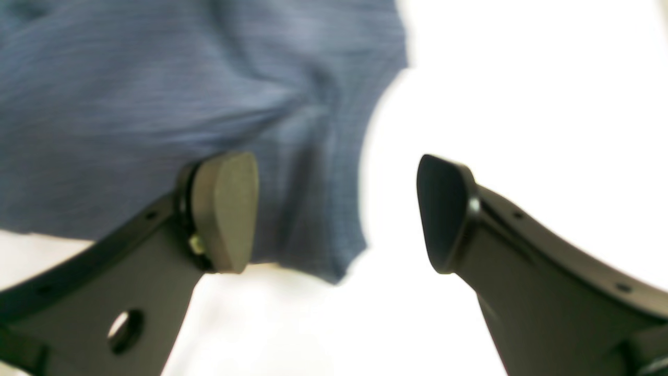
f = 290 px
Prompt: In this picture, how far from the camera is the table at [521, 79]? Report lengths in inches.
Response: 10 inches

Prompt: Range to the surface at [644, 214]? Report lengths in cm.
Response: 26 centimeters

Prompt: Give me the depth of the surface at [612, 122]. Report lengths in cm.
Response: 26 centimeters

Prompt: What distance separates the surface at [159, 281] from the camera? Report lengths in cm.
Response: 7 centimeters

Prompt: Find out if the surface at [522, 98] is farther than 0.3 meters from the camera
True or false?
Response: false

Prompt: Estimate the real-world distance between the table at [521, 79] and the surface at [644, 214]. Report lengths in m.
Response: 0.17 meters

